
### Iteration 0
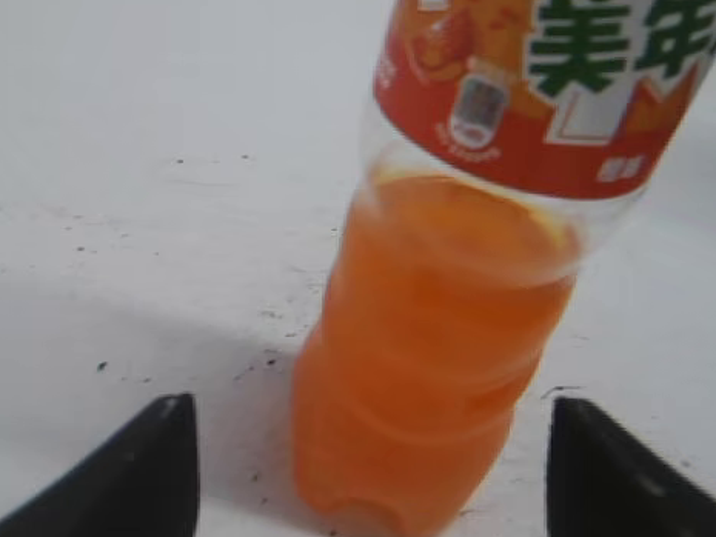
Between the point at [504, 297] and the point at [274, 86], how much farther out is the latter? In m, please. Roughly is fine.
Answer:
0.24
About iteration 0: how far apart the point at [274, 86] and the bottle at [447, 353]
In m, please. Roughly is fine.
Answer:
0.27
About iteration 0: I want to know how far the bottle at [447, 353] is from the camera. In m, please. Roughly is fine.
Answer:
0.17

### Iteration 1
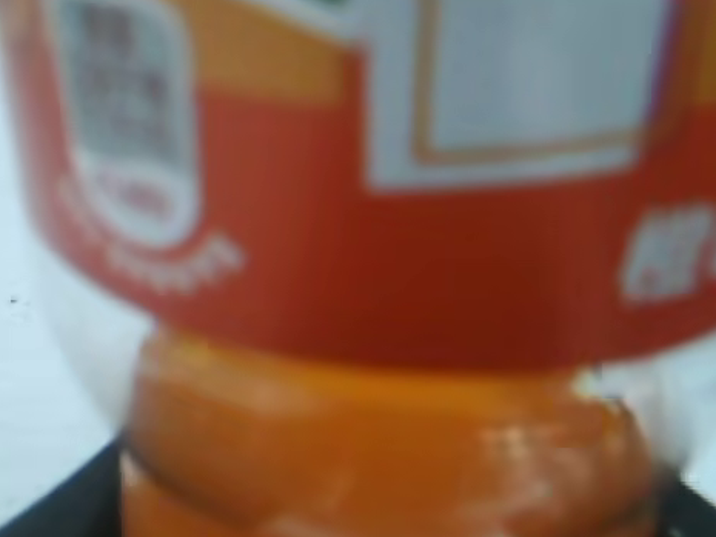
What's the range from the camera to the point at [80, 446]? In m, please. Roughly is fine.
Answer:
0.17
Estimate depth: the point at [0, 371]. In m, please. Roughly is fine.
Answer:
0.19
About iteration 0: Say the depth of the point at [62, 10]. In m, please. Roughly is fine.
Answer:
0.42

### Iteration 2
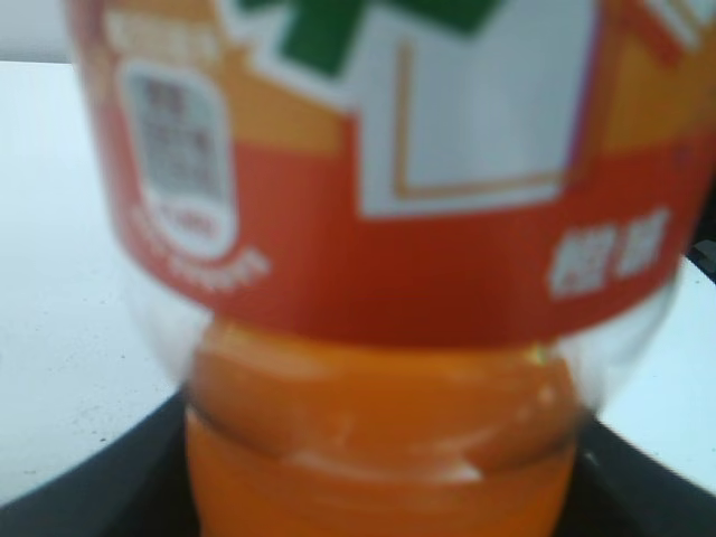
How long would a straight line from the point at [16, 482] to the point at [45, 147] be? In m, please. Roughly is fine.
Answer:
0.23
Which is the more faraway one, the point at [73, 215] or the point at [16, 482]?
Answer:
point at [73, 215]
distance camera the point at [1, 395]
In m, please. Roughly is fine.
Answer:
0.16

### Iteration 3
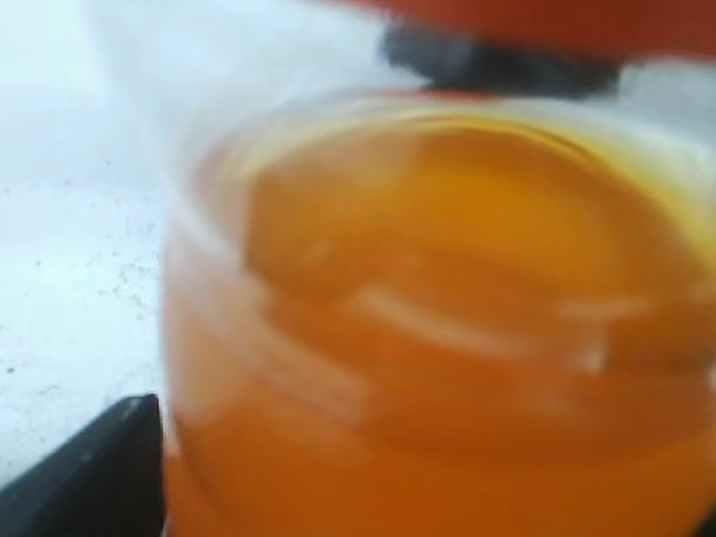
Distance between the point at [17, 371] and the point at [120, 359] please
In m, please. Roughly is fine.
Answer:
0.02
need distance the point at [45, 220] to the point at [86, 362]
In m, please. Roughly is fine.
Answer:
0.05
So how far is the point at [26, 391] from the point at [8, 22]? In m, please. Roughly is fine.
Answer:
0.18
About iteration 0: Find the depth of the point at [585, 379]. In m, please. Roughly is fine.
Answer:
0.27
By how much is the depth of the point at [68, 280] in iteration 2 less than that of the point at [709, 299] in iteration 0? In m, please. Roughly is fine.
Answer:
0.11
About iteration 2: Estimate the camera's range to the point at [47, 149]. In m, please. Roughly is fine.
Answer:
0.31
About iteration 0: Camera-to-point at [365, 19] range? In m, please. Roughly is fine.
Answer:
0.50
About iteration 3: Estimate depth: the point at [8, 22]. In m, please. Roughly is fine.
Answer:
0.27
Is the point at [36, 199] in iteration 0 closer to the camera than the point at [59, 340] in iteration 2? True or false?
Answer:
False
